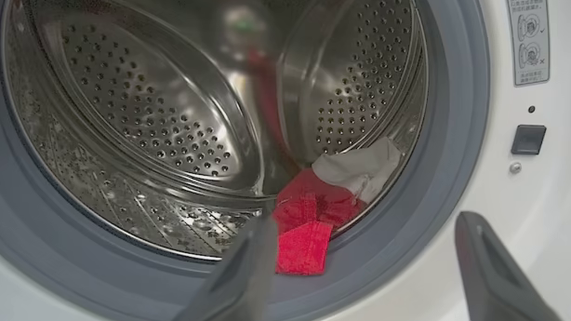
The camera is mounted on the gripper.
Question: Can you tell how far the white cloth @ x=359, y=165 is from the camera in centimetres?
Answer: about 62.1 cm

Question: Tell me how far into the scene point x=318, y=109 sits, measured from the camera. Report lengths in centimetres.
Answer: about 66.9 cm

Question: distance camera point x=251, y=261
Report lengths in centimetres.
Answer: about 9.4 cm

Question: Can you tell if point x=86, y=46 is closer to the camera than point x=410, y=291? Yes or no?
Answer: no

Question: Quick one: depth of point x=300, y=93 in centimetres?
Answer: about 65.3 cm

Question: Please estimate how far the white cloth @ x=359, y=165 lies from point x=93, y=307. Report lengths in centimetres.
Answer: about 38.2 cm

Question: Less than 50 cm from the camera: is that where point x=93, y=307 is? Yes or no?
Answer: yes

